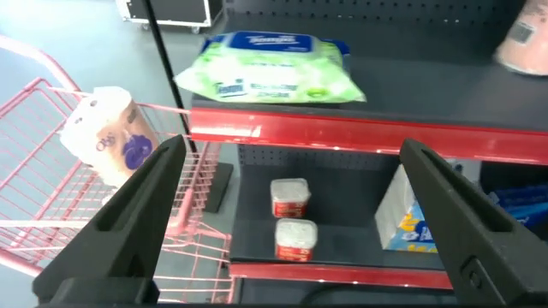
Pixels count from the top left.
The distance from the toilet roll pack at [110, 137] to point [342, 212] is 57 centimetres.
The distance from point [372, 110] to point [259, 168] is 53 centimetres.
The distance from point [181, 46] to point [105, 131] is 215 centimetres.
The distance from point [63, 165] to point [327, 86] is 176 centimetres.
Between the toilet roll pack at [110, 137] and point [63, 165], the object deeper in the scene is point [63, 165].
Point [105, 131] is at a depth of 58 centimetres.
